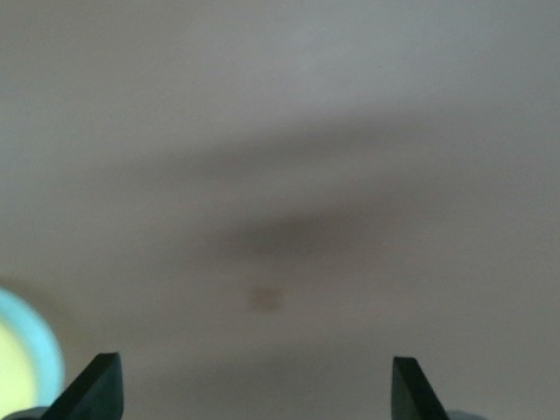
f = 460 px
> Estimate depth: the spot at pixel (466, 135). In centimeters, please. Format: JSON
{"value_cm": 39.0}
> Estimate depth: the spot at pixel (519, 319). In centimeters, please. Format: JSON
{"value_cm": 42.3}
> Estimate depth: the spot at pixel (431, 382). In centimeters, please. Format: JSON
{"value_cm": 44.8}
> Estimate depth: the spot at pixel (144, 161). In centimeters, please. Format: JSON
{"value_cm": 42.5}
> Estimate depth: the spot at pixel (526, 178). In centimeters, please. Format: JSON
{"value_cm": 39.3}
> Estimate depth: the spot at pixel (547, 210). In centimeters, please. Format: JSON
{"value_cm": 39.7}
